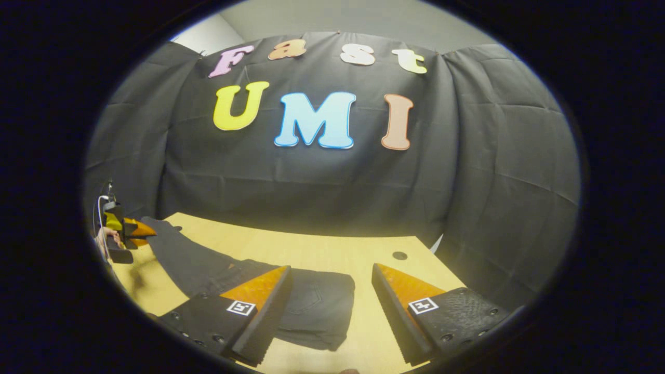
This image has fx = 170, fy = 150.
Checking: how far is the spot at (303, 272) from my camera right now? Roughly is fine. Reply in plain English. Maybe 39 centimeters.
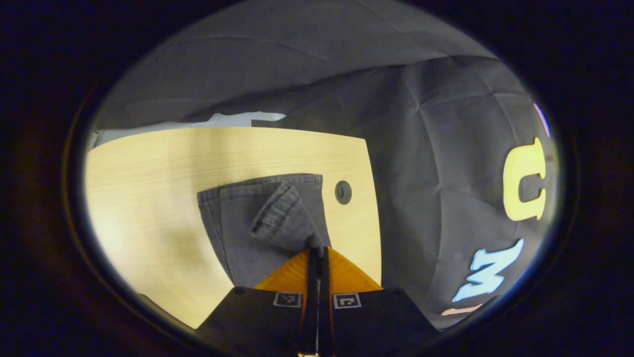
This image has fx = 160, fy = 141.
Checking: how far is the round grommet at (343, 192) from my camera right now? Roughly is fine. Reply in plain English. Maybe 42 centimeters.
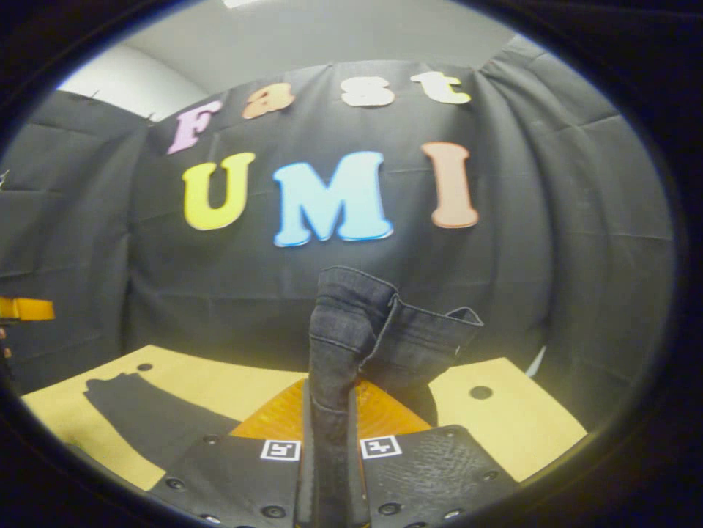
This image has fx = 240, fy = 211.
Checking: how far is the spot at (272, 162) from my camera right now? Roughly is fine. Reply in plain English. Maybe 73 centimeters.
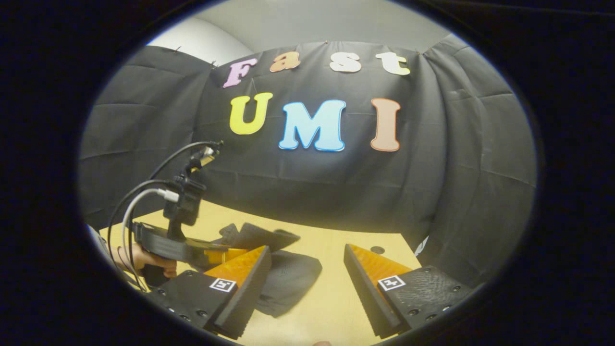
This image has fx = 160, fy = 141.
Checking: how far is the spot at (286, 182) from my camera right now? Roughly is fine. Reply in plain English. Maybe 83 centimeters.
